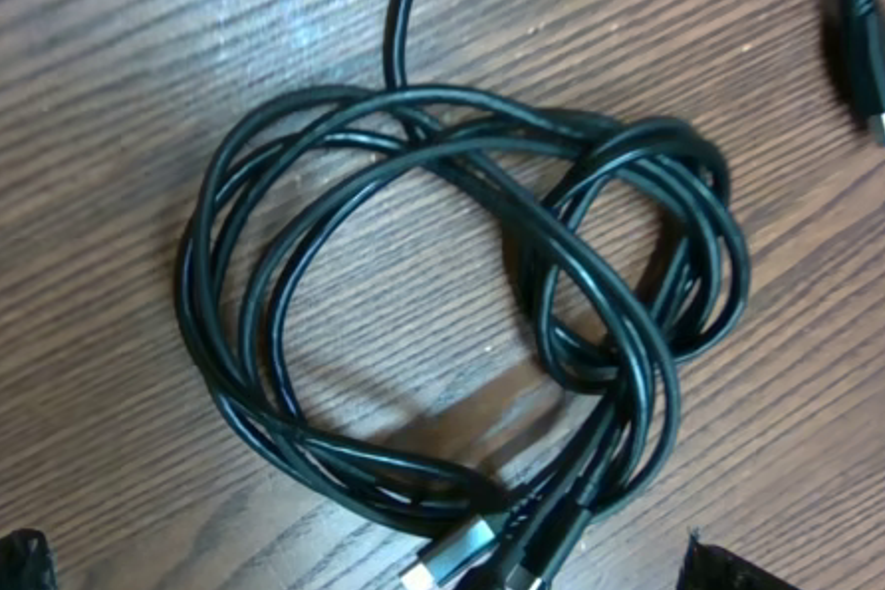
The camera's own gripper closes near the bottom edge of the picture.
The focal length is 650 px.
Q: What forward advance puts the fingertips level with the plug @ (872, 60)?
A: 4.9 inches
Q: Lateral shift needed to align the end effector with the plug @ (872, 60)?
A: 5.5 inches to the right
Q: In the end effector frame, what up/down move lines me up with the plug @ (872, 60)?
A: 2.5 inches up
